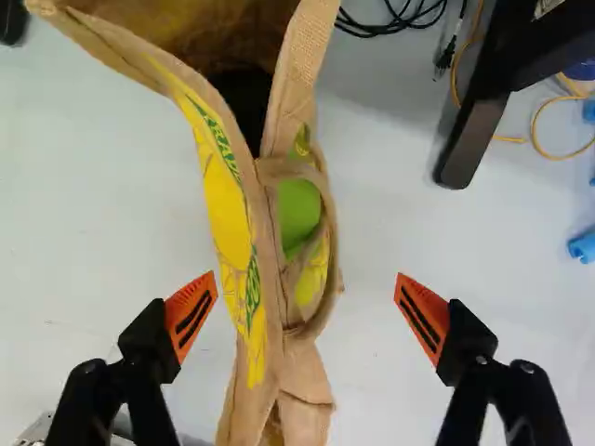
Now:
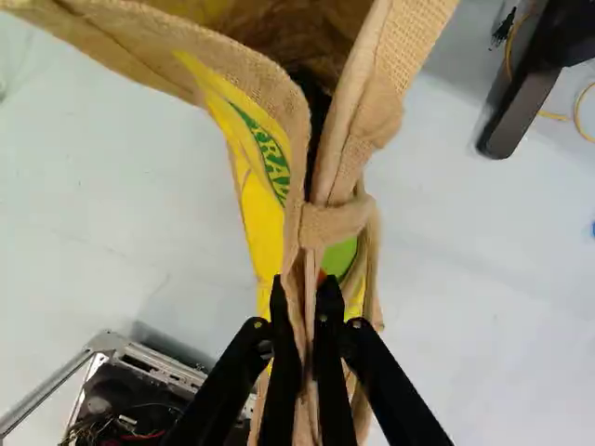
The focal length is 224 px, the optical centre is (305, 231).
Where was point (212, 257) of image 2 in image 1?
hidden
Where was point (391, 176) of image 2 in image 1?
[348, 215]
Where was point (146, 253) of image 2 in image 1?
[86, 322]
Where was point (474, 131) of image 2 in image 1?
[428, 162]
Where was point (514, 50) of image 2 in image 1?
[460, 78]
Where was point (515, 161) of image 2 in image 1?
[476, 189]
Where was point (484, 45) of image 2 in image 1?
[428, 76]
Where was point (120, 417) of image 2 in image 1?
out of view
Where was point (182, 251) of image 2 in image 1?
[126, 316]
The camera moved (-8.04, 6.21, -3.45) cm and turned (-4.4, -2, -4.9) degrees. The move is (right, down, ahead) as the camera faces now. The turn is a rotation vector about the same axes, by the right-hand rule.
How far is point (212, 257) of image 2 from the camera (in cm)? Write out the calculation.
In image 1: hidden, so can't triangulate
Estimated depth ~ 51.7 cm
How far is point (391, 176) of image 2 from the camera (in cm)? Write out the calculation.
In image 1: (348, 215)
Lens distortion: small
Without the rotation = (348, 215) rotated by (4.4, 2, 4.9) degrees = (359, 202)
Disparity in x = 359 - 391 = -32 px
Pixels from centre = 359 - 305 = 54 px
Depth = (focal length * move right - pixels from centre * move ahead) / disparity = (224 * (-8.04) - 54 * (-3.45)) / (-32) = (-1800.96 - (-186.3)) / (-32) = -1614.66 / (-32) = 50.5 cm
